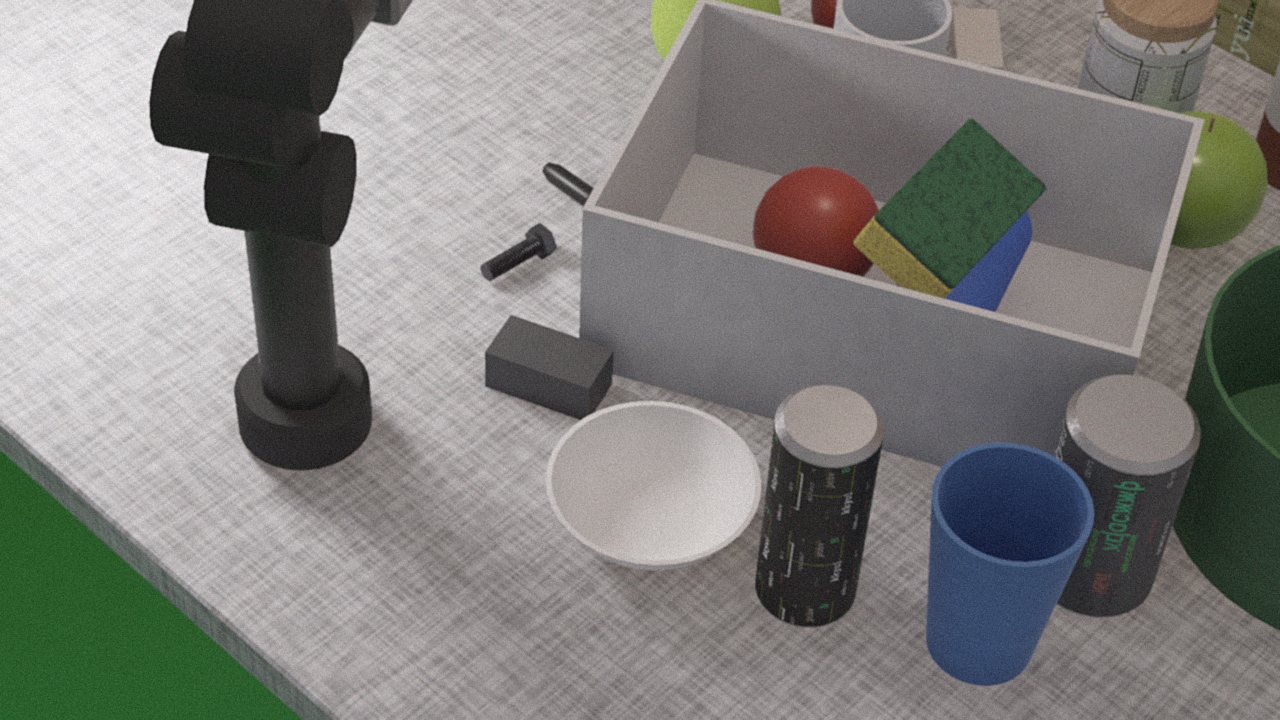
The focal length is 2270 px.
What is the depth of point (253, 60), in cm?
103.7
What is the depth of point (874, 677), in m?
1.152
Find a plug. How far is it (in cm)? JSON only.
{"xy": [567, 182], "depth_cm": 138.6}
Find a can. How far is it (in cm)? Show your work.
Location: (817, 504)
Edges: (765, 497), (869, 515)
Size in the image = sqrt((869 - 765)^2 + (515 - 497)^2) = 106 px
Physical size: about 5.1 cm
Distance = focal length * physical size / size in the image = 2270 * 5.1 / 106 = 109.2 cm
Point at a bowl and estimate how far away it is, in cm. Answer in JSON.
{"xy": [653, 484], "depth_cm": 123.0}
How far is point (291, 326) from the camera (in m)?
1.170
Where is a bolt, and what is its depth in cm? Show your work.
Location: (521, 252)
Edges: (487, 280), (551, 232)
Size in the image = sqrt((551 - 487)^2 + (280 - 232)^2) = 80 px
Physical size: about 4.9 cm
Distance = focal length * physical size / size in the image = 2270 * 4.9 / 80 = 139.0 cm
